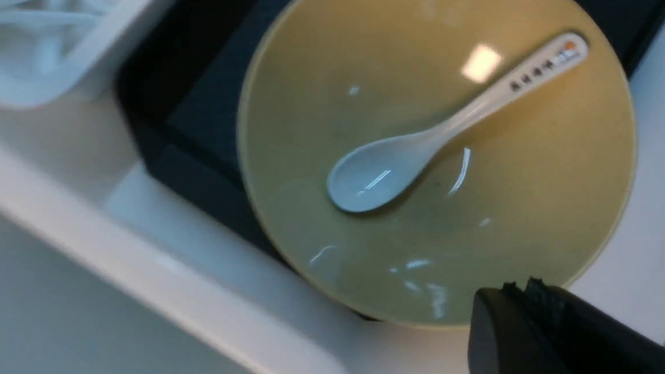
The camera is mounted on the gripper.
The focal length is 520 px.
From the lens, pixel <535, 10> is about 324mm away.
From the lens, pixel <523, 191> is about 329mm away.
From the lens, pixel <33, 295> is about 340mm away.
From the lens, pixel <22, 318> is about 337mm away.
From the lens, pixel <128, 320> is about 341mm away.
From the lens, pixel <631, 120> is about 291mm away.
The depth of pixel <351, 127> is 359mm.
